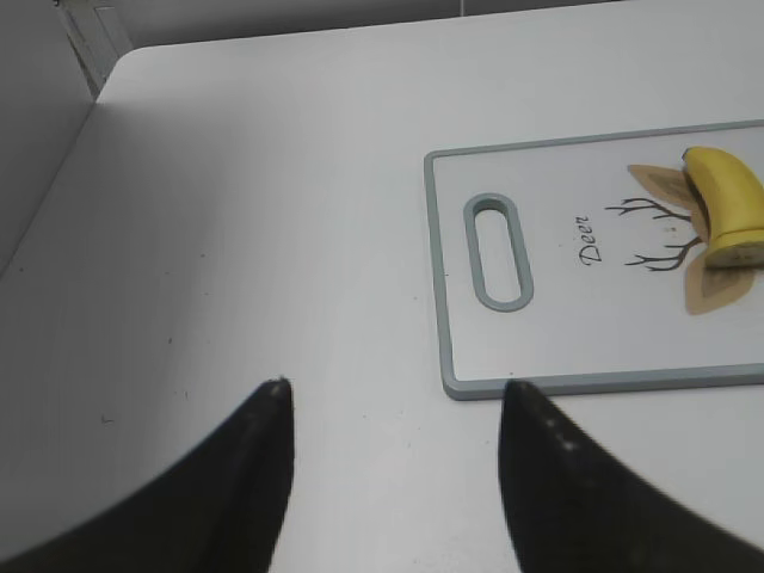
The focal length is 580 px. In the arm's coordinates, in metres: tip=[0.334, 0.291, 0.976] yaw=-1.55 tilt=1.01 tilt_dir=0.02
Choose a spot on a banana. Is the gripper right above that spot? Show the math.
Banana: at (731, 190)
Going straight down, the gripper lands: below the image
Offset right in the image ≈ 0.229 m
Offset up in the image ≈ 0.240 m
Image right, in the arm's axes = (cos(yaw), sin(yaw)) = (cos(-1.55), sin(-1.55)) = (0.021, -1.000)
Image up, in the arm's axes = (-sin(yaw), cos(yaw)) = (1.000, 0.021)
Move = offset right × image right + offset up × image up = 0.229 × (0.021, -1.000) + 0.240 × (1.000, 0.021) = (0.245, -0.224) m
New position = tip + move = (0.334, 0.291) + (0.245, -0.224) = (0.579, 0.067) m
Length of the move = √(0.245² + (-0.224)²) = 0.332 m
Lined up (within 0.02 m)? 0.332 ≥ 0.02, so no
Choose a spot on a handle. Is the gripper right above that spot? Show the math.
Handle: at (490, 202)
Going straight down, the gripper lands: below the image
Offset right in the image ≈ 0.076 m
Offset up in the image ≈ 0.267 m
Image right, in the arm's axes = (cos(yaw), sin(yaw)) = (cos(-1.55), sin(-1.55)) = (0.021, -1.000)
Image up, in the arm's axes = (-sin(yaw), cos(yaw)) = (1.000, 0.021)
Move = offset right × image right + offset up × image up = 0.076 × (0.021, -1.000) + 0.267 × (1.000, 0.021) = (0.269, -0.070) m
New position = tip + move = (0.334, 0.291) + (0.269, -0.070) = (0.603, 0.221) m
Length of the move = √(0.269² + (-0.070)²) = 0.278 m
Lined up (within 0.02 m)? 0.278 ≥ 0.02, so no
